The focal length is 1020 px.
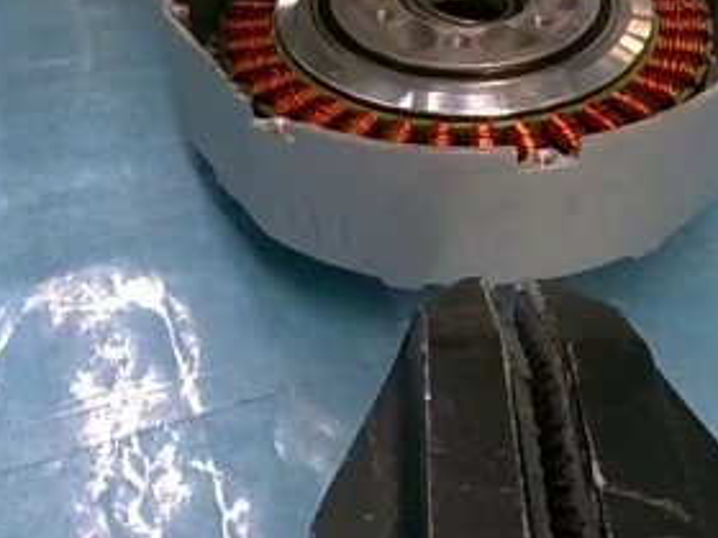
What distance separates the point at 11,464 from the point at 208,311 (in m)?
0.036

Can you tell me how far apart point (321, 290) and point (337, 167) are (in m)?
0.035

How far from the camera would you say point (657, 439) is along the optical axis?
0.234ft

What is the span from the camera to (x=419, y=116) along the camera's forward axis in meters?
0.132

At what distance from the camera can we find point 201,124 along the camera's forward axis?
0.488 feet

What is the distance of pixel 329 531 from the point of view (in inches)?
2.74

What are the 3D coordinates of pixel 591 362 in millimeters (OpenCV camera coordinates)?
(18, 7, 79)

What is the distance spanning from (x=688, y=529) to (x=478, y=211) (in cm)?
7.0

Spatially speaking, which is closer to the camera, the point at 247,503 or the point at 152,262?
the point at 247,503

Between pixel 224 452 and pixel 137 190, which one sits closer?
pixel 224 452

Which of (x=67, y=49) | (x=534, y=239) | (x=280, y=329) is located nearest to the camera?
(x=534, y=239)

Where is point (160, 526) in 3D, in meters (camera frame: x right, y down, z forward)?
(-0.025, 0.033, 0.133)

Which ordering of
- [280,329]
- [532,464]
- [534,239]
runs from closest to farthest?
[532,464] → [534,239] → [280,329]

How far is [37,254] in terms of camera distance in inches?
6.34

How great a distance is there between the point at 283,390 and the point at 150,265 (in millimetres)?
31

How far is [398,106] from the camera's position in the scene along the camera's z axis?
13.3 centimetres

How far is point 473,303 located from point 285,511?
0.186 feet

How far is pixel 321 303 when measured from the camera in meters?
0.158

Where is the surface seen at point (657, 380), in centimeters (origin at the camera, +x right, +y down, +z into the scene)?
(2.3, 0.8, 7.7)

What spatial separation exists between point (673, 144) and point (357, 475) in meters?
0.078

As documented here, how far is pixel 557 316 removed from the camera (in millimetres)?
85

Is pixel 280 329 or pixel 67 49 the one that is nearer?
pixel 280 329

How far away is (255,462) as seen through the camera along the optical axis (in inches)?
5.49
